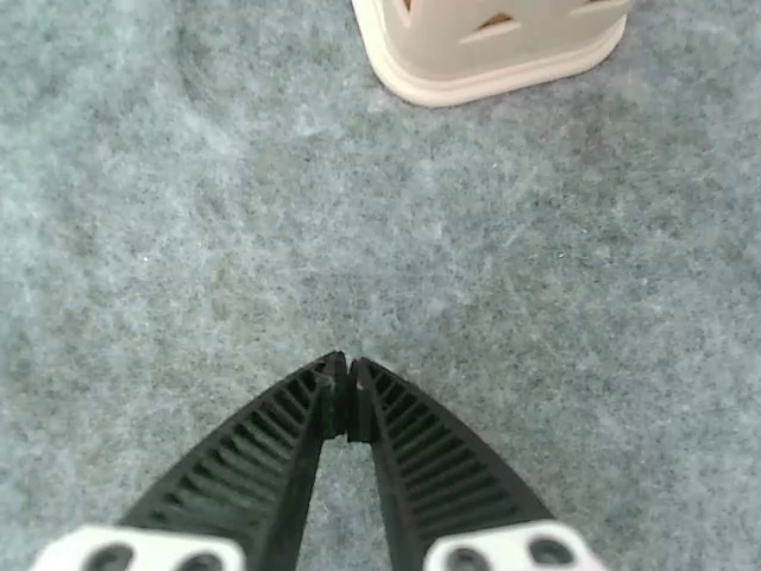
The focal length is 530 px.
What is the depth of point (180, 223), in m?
0.137
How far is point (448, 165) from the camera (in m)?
0.143
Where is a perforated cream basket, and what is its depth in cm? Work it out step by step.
Location: (488, 54)
Edges: (366, 53), (610, 53)
Size in the image = 610 - 366 = 244 px
Real size ≈ 6.6 cm
Distance = focal length * real size / size in the image = 530 * 6.6 / 244 = 14.3 cm
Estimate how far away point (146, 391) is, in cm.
13.2
